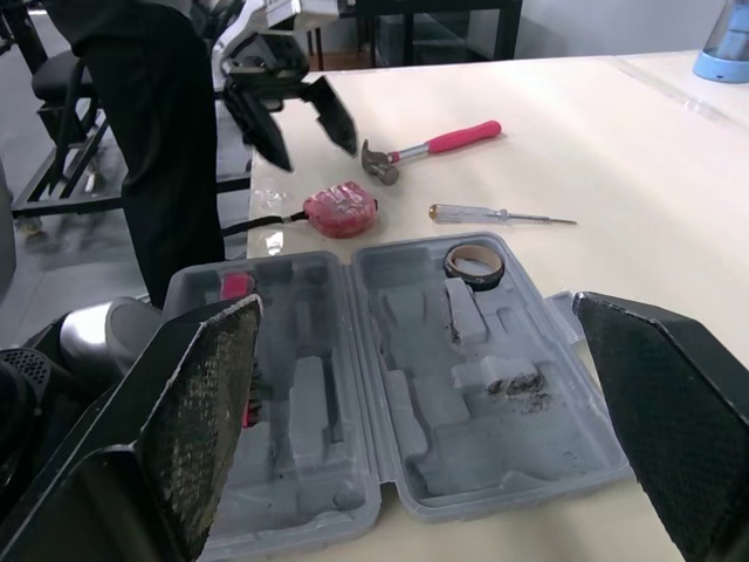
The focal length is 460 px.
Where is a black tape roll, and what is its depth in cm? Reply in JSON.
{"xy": [469, 252], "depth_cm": 34.3}
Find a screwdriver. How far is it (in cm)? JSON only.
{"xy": [440, 213], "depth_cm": 39.3}
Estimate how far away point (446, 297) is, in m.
0.319
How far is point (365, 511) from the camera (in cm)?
20.6
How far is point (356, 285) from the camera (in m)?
0.320
